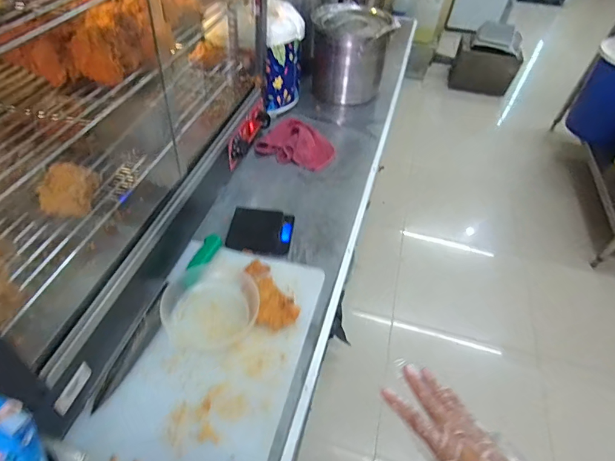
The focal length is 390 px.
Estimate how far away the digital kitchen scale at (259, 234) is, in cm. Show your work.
Opposite edges: (229, 225), (291, 237)
True size ~ 12.8 cm
Apparent size = sqrt((291 - 229)**2 + (237 - 225)**2) = 63 px
Distance from the camera = focal length * true size / apparent size = 390 * 12.8 / 63 = 79.2 cm
